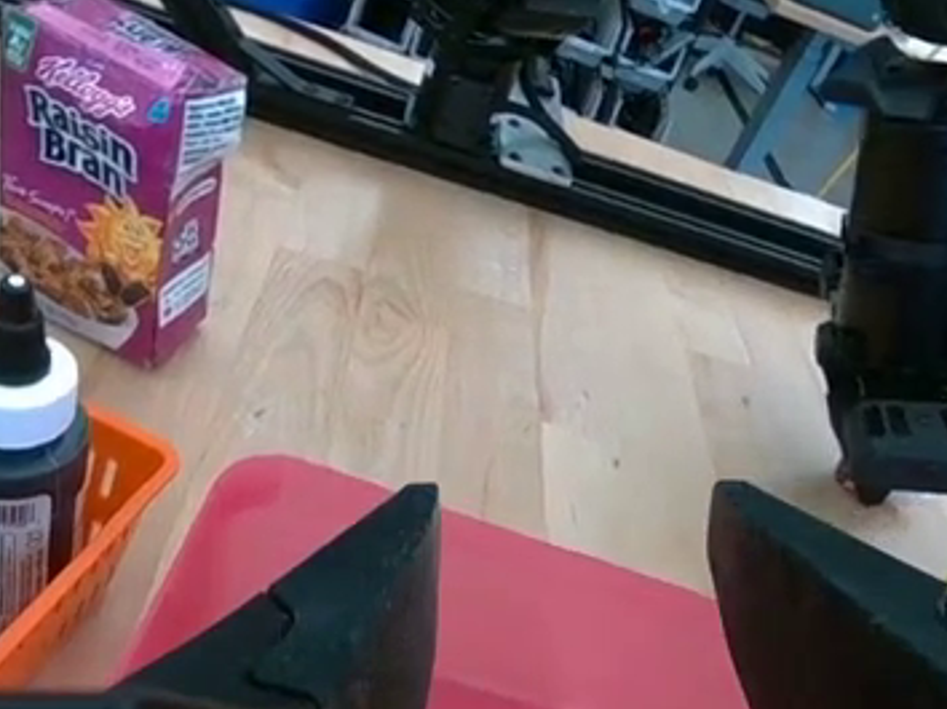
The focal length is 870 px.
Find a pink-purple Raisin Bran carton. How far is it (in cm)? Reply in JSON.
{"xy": [113, 161], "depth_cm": 29.3}
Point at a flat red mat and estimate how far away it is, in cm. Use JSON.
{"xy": [461, 589], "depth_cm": 27.1}
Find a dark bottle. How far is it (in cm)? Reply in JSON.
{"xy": [6, 485], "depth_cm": 20.4}
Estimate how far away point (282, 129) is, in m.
0.54
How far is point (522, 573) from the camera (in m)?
0.26
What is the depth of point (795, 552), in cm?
8.3
